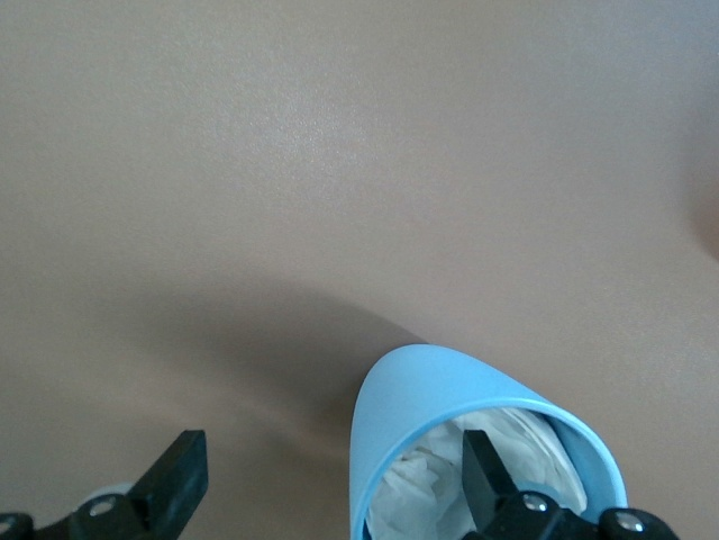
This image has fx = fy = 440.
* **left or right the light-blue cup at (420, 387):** right
